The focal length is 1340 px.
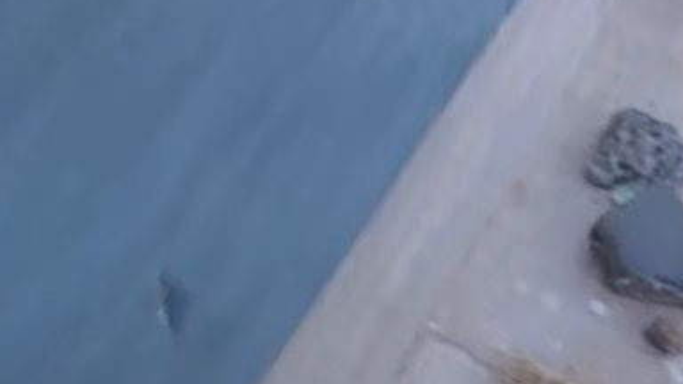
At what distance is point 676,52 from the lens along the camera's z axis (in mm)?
1153

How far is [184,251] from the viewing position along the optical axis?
608mm

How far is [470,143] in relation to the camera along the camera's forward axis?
3.348ft

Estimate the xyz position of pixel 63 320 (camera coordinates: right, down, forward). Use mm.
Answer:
(-107, 51, 539)

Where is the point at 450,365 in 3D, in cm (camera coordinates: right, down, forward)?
(7.6, 12.1, 92.9)

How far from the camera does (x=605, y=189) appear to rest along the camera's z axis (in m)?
1.026

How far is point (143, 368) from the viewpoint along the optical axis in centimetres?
62.0

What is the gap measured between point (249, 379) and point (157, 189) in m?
0.177

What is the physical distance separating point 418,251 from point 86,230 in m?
0.413

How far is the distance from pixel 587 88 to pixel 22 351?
709 millimetres

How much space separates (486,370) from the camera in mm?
925

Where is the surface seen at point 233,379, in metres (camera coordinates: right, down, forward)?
(-0.055, 0.097, 0.702)

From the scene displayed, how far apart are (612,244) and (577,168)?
99 mm

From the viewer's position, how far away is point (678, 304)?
94.8cm

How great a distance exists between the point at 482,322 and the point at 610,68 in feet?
1.029

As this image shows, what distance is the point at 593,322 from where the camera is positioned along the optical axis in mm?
955

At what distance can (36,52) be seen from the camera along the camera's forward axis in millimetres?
451
